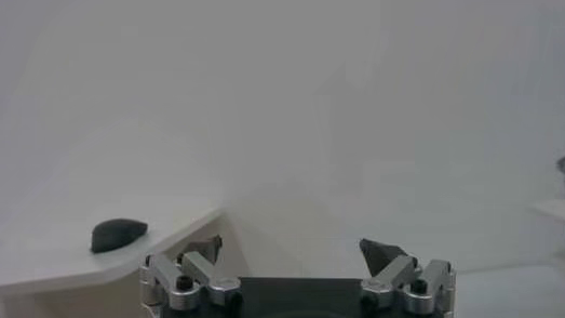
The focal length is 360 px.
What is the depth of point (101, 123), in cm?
76.6
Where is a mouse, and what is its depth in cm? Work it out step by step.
Location: (117, 232)
Edges: (92, 239), (147, 226)
Size in pixels = √((147 - 92)² + (239 - 226)²) = 57 px
Actual size ≈ 8.4 cm
Depth = focal length × actual size / size in pixels = 360 × 8.4 / 57 = 53.1 cm
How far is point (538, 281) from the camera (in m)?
0.57
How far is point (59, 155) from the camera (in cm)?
79.5
